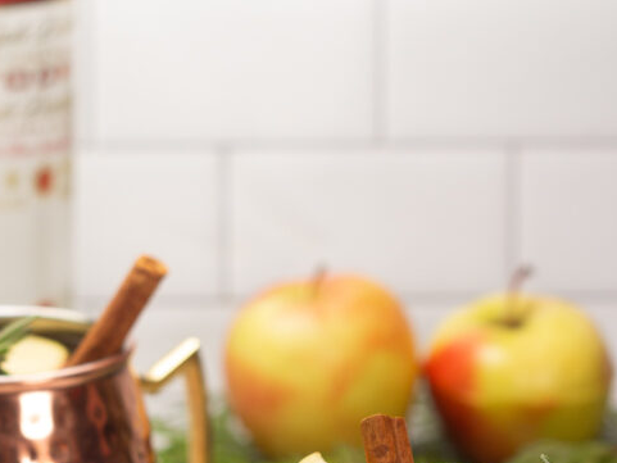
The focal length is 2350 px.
<question>what depth is the spot at pixel (597, 119) at
(in m)</question>
<answer>1.117</answer>
<question>what depth is the green apple at (318, 362) at
(in m)</question>
<answer>0.953</answer>
<question>what depth is the spot at pixel (409, 36) at
(in m)</question>
<answer>1.097</answer>
<question>what depth is the spot at pixel (497, 10) at
(in m)</question>
<answer>1.095</answer>
<question>what depth is the spot at pixel (159, 235) at
(in m)</question>
<answer>1.137</answer>
<question>How distant is the spot at pixel (497, 10) from the green apple at (318, 362) in m?</question>
<answer>0.240</answer>
